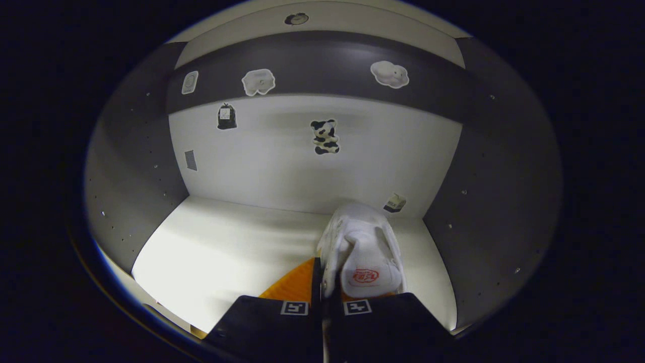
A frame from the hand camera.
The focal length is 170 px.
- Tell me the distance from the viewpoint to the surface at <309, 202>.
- It's roughly 24.8 cm from the lens.
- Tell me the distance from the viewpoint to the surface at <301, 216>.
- It's roughly 25.4 cm from the lens.
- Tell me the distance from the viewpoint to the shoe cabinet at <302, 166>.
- It's roughly 21.3 cm from the lens.
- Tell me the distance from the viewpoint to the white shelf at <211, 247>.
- It's roughly 17.1 cm from the lens.
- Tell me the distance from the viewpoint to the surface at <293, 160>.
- It's roughly 20.7 cm from the lens.
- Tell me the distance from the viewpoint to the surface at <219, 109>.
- It's roughly 16.0 cm from the lens.
